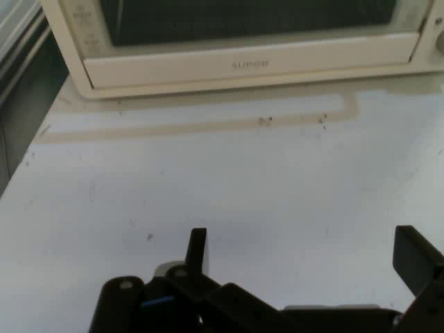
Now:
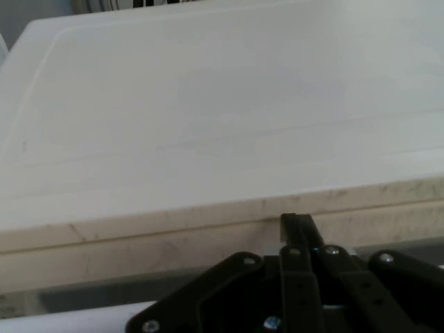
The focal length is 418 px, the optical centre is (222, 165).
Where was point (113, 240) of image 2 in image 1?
out of view
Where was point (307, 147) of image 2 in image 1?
out of view
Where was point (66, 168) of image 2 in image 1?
out of view
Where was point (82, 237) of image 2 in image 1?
out of view
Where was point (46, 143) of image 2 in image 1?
out of view
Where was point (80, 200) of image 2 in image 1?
out of view
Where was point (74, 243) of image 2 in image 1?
out of view
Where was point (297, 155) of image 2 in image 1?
out of view
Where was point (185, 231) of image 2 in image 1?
out of view
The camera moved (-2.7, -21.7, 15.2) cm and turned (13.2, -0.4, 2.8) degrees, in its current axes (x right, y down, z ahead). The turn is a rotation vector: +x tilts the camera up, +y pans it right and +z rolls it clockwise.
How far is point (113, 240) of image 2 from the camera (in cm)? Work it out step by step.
Same point in image 1: out of view, so can't triangulate
Depth by eye ≈ 21.3 cm
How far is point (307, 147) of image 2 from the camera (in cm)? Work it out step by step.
Same point in image 1: out of view, so can't triangulate
Depth by eye ≈ 23.2 cm
